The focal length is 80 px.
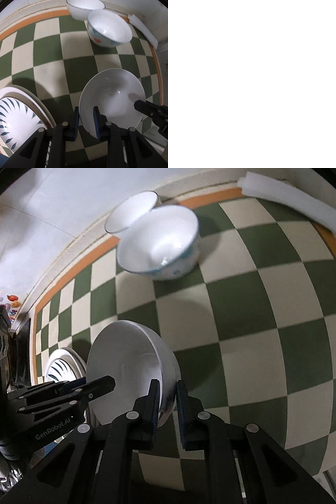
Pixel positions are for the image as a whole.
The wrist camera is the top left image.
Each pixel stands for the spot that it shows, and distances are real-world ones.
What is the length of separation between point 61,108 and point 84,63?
0.116 m

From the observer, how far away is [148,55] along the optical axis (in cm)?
23.6

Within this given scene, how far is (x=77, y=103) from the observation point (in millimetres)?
176

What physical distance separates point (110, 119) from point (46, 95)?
14.6 cm

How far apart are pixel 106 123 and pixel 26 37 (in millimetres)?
278

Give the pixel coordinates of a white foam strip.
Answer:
(143, 29)

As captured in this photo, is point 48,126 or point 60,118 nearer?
point 48,126

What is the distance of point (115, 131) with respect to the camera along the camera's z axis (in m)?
0.058

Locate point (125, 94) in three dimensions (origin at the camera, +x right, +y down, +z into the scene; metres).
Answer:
(0.080, 0.020, 0.136)

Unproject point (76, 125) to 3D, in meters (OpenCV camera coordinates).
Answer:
(-0.008, 0.044, 0.076)

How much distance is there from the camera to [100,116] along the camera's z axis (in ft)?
0.271

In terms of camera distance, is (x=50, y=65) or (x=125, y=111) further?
(x=50, y=65)

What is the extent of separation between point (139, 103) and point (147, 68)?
0.707ft

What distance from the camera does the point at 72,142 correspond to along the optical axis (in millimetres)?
166

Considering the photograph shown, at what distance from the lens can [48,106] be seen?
0.163 metres

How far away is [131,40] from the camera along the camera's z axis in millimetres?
221

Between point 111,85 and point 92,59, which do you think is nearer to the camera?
point 111,85

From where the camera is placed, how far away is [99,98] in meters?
0.144
